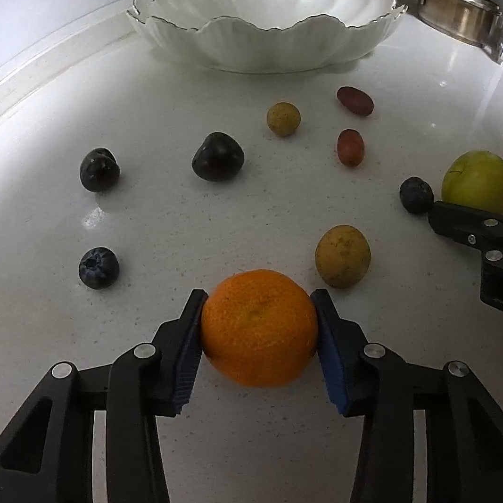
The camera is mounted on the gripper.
Which would be the incorrect pick if the instruction was 'take the one on the right in this view', the yellow-brown fruit at x=342, y=256 or the orange at x=259, y=329?
The orange

Suppose a hand passes sideways just in front of the lens, blocking the yellow-brown fruit at x=342, y=256 earlier than the orange at x=259, y=329. From which side, left or right, did it enter?
Right

